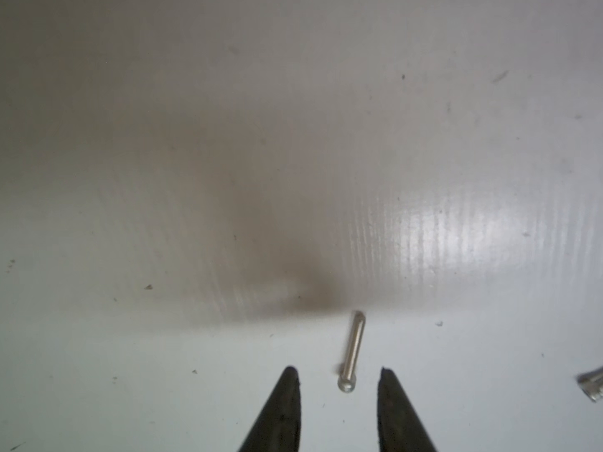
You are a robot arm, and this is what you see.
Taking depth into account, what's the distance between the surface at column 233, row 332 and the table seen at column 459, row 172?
11.1 centimetres
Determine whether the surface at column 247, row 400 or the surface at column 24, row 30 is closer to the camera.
the surface at column 24, row 30
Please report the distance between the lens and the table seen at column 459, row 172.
9.3 centimetres
